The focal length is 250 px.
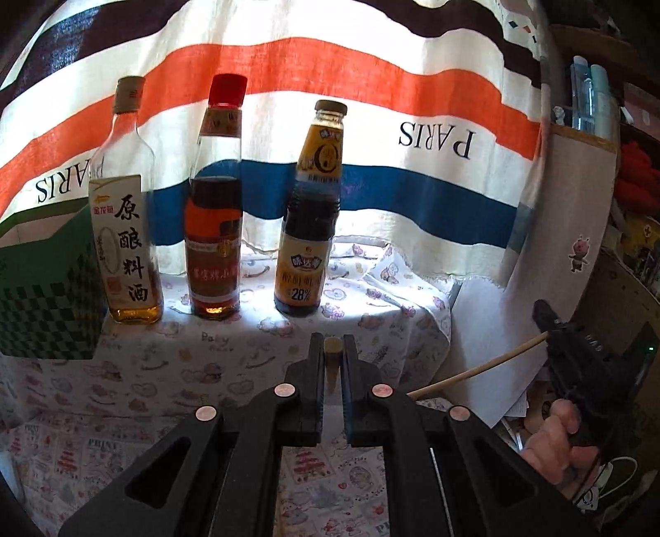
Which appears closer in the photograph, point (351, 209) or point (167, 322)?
point (167, 322)

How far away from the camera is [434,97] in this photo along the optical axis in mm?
230

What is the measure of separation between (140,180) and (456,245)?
33.3cm

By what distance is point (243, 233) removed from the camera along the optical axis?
29.0 centimetres

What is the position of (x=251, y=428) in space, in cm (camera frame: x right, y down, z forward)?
(-2.1, 4.2, 5.8)

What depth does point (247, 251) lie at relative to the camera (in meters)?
0.350

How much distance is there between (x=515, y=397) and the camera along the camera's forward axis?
289 millimetres

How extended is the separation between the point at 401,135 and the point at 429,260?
169 mm

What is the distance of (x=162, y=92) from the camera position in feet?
0.493

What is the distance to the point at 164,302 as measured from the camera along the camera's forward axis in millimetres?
265

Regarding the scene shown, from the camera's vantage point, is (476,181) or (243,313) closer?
(476,181)

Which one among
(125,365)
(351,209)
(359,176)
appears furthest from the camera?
(351,209)

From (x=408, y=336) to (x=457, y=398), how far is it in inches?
7.04

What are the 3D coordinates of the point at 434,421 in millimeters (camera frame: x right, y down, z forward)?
(33, 45, 65)

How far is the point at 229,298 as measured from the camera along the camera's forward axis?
0.263 metres

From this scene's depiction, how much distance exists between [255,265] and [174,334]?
6.20 inches

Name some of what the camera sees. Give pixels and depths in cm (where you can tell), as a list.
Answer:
- striped curtain (288, 103): 20.7 cm
- patterned tablecloth (164, 372): 23.2 cm
- green checked box (45, 298)
- chopstick (478, 368)
- dark soy bottle (309, 231): 25.3 cm
- cooking wine bottle (127, 231): 17.6 cm

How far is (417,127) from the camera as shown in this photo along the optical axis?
27.4 centimetres
